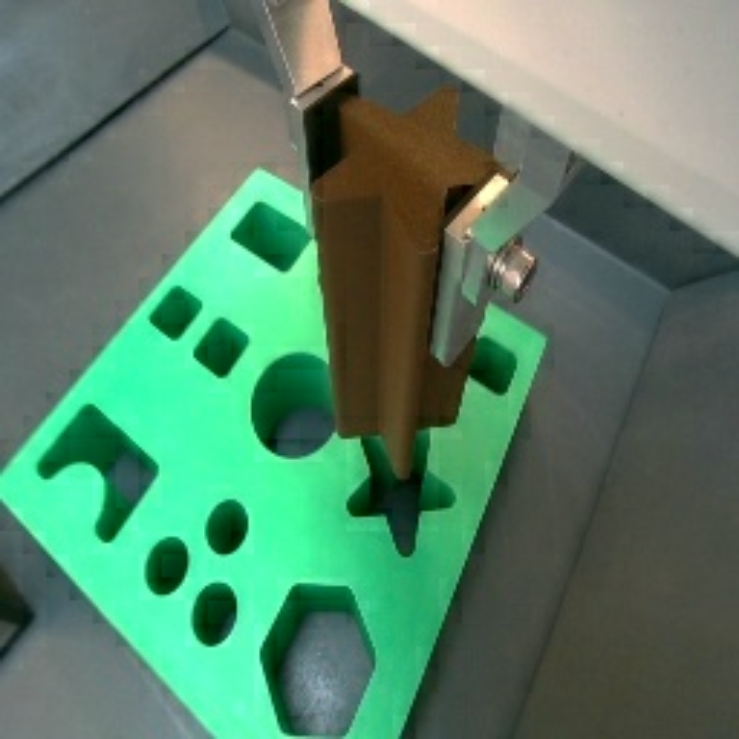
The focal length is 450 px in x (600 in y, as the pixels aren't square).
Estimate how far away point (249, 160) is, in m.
0.436
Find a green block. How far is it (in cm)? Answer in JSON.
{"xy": [220, 567], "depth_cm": 22.3}
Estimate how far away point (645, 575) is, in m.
0.234
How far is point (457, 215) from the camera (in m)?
0.110
